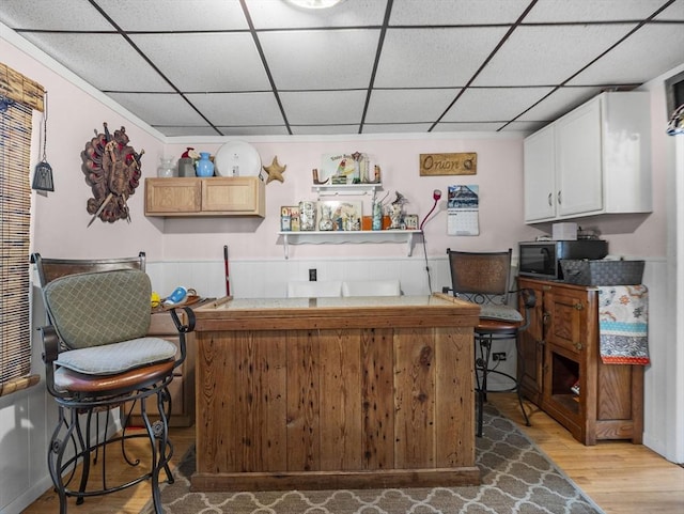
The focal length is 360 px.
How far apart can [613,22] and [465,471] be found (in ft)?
8.13

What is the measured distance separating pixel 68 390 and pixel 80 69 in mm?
2009

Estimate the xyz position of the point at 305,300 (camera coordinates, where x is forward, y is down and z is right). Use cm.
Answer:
(216, 26, -22)

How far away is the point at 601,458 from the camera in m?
2.28

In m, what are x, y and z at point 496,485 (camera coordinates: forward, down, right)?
(2.00, 1.27, 0.86)

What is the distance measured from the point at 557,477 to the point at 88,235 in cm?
336

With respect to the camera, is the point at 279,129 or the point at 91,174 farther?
the point at 279,129

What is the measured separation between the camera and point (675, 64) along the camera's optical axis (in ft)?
7.45

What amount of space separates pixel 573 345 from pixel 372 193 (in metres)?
2.10

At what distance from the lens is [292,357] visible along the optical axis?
192cm

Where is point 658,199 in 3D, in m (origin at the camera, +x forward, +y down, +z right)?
(2.37, -0.38, 2.08)

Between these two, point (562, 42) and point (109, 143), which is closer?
point (562, 42)

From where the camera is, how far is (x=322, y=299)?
220cm

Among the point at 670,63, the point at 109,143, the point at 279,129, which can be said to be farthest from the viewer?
the point at 279,129

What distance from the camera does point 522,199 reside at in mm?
3615

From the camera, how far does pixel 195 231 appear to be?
365cm

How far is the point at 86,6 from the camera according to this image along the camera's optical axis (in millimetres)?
1722

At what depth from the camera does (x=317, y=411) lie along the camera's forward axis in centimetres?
192

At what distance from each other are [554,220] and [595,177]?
661 millimetres

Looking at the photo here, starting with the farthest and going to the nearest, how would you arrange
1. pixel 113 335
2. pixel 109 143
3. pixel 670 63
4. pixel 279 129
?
pixel 279 129 → pixel 109 143 → pixel 670 63 → pixel 113 335

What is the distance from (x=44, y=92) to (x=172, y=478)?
2.34 metres

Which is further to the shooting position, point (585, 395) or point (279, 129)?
point (279, 129)

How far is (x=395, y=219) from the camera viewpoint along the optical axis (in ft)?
11.5
